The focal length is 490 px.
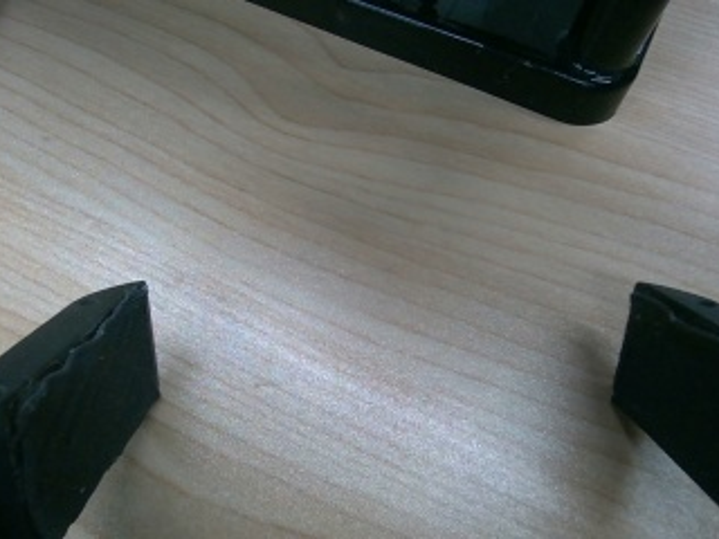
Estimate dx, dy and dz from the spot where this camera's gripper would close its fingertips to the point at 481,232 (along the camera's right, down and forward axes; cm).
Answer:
(2.3, -1.5, 0.2)

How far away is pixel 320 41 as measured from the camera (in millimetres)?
143

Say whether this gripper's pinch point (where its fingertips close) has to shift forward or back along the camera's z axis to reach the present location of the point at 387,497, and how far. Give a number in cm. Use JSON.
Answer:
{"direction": "back", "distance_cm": 2.4}

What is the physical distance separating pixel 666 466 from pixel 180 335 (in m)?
0.10

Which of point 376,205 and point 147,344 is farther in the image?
point 376,205

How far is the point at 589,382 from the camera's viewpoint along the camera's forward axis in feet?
0.33

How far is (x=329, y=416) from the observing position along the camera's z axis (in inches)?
3.72

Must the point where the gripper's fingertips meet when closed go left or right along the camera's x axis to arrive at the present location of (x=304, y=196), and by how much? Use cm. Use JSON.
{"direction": "left", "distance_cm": 1.8}

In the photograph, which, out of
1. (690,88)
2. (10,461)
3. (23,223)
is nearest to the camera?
(10,461)

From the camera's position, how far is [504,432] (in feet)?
0.31

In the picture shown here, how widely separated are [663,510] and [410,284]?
0.204ft

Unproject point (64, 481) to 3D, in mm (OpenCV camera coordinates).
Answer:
(-37, 27, 60)

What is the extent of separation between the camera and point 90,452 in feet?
0.21

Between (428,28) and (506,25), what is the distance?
20 mm

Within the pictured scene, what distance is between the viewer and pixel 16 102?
0.13 meters

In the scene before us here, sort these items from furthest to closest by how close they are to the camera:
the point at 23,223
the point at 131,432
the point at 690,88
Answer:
1. the point at 690,88
2. the point at 23,223
3. the point at 131,432

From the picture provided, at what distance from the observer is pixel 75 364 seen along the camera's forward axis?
2.39 inches

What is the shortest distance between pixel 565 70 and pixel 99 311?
0.387 feet

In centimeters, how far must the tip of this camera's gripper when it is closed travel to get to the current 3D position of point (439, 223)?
2.2

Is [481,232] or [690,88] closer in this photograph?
[481,232]

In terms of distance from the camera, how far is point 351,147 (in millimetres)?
125

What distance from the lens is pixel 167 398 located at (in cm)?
9.5

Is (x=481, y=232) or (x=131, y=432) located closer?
(x=131, y=432)

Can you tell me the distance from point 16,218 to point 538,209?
0.12 metres

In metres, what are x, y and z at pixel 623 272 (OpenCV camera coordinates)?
(0.059, 0.001, 0.110)

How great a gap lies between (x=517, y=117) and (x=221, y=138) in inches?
3.09

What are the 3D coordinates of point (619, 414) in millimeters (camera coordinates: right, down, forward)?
(51, 28, 96)
